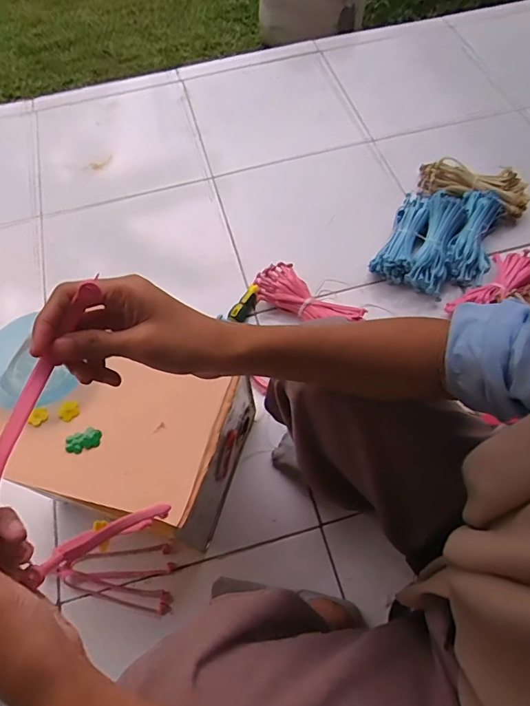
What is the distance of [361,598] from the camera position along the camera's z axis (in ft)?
2.127

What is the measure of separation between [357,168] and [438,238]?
0.300 m

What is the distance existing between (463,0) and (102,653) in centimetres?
226.3

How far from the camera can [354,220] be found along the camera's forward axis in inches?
46.15

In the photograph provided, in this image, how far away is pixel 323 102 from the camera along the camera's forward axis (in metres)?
1.230

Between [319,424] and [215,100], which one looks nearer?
[319,424]

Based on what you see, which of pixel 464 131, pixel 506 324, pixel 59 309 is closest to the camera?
pixel 59 309

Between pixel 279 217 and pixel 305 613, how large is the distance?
37.75 inches

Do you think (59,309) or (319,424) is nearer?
(59,309)

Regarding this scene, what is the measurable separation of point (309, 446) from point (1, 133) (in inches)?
49.00

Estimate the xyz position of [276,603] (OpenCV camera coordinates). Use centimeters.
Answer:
(1.0, 22.2, 41.1)

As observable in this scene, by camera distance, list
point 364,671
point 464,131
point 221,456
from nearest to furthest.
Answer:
point 364,671 < point 221,456 < point 464,131

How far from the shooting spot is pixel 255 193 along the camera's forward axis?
114.4 cm

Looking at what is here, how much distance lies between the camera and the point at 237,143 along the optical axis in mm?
1317

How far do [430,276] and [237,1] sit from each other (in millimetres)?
1636

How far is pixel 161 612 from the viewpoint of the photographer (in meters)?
0.651

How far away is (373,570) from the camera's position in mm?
665

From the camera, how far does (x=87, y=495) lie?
1.640ft

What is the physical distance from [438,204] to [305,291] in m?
0.316

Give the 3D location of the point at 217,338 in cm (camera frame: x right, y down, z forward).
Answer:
(-3.0, -0.9, 29.7)

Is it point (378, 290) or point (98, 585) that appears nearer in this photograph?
point (98, 585)

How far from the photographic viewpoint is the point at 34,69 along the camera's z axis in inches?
65.50

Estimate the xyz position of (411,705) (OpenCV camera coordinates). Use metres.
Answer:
(0.118, 0.283, 0.372)
